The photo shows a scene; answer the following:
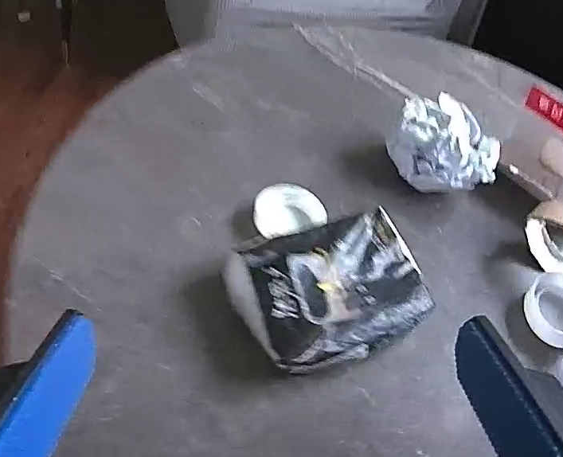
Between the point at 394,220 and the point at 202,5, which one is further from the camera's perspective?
the point at 202,5

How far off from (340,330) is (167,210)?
3.96 inches

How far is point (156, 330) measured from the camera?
18.2 cm

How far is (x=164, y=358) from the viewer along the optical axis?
0.175m

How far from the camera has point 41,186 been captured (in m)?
0.220

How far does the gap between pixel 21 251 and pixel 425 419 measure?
181mm

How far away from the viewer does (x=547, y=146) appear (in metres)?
0.280

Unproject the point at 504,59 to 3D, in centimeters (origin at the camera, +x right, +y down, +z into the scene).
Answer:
(77.8, -57.0, 149.8)

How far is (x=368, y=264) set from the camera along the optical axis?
19.6 cm

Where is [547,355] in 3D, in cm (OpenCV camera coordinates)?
(12.4, 6.2, 20.1)

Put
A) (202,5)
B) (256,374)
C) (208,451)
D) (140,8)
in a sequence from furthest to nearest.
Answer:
(140,8) → (202,5) → (256,374) → (208,451)

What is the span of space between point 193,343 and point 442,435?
0.102m

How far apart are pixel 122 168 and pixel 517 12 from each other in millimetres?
1575

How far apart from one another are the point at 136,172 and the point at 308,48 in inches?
7.22

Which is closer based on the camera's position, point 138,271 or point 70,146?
point 138,271

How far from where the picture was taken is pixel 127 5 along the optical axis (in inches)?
57.98

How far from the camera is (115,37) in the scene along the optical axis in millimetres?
1321

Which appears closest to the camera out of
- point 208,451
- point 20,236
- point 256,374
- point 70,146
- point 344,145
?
point 208,451

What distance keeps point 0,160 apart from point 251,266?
3.147ft

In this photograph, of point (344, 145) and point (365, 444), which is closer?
point (365, 444)

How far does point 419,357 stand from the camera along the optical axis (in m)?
0.192

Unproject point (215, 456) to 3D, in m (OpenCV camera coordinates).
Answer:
(-0.022, 0.079, 0.154)

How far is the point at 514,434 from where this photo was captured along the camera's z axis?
0.080 m
